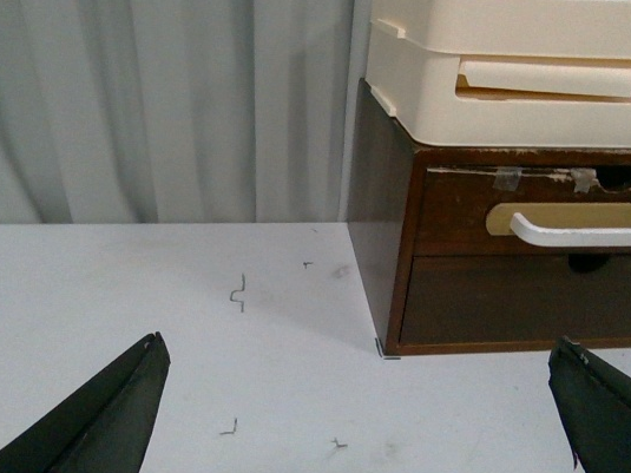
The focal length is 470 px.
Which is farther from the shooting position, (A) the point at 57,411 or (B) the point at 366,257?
(B) the point at 366,257

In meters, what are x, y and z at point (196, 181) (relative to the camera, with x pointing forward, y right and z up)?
(0.656, -0.167, 0.077)

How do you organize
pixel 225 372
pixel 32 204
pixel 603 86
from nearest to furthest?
pixel 603 86
pixel 225 372
pixel 32 204

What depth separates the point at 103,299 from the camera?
0.536 meters

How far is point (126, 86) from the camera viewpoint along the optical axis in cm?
58.9

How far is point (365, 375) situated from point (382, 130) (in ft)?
0.772

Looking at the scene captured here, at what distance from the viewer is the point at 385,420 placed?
40.1 cm

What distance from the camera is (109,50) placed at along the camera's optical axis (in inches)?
22.29

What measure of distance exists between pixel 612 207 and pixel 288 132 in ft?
1.259

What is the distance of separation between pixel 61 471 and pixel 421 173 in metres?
0.335

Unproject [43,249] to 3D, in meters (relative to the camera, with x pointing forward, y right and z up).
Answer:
(0.621, -0.366, -0.017)

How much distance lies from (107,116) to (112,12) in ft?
0.410

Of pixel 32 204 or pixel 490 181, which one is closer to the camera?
pixel 490 181

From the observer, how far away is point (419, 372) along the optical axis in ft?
1.474

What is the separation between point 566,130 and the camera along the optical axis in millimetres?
364

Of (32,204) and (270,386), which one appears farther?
(32,204)

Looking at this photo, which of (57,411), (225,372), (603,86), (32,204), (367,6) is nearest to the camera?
(57,411)

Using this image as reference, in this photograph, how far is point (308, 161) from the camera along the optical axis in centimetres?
65.2

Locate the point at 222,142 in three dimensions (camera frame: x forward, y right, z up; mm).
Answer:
(633, -126, 127)

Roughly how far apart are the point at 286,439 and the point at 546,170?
0.300 m

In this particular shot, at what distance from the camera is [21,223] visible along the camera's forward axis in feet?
2.216

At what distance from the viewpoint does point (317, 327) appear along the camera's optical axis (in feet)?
1.652

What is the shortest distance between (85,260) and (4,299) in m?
0.103
